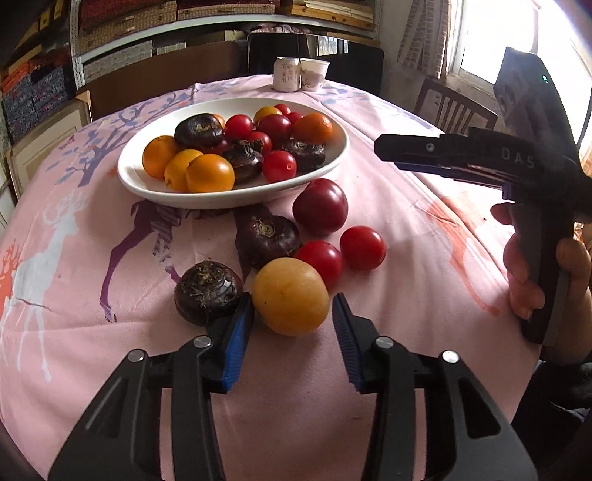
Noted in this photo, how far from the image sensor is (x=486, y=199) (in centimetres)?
23.1

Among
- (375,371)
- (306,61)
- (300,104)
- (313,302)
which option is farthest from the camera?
(306,61)

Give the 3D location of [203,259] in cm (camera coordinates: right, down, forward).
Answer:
(-6.3, 1.1, 15.2)

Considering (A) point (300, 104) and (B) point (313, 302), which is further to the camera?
(A) point (300, 104)

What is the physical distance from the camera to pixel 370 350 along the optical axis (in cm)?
7.5

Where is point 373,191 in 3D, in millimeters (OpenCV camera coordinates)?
(82, -53, 217)

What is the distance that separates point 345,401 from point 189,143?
0.739 ft

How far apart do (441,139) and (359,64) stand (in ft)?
5.00

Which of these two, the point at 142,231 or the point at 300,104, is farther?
the point at 300,104

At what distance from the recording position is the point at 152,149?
0.554ft

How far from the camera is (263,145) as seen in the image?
0.671 feet

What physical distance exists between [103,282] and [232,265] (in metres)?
0.11

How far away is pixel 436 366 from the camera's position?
64 millimetres

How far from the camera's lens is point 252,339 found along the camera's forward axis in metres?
0.12

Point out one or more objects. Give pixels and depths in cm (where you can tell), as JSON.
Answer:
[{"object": "can", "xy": [286, 74], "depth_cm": 42.5}, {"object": "yellow plum", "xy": [291, 296], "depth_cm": 10.0}, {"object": "dark water chestnut", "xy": [207, 292]}, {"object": "dark red plum", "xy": [320, 212], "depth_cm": 15.1}, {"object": "white bowl", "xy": [148, 185]}, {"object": "pink tablecloth", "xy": [389, 192], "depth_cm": 21.5}]

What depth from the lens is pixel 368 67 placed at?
1.12m

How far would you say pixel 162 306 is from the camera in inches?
4.96

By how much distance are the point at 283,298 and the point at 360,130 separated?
1.043 feet
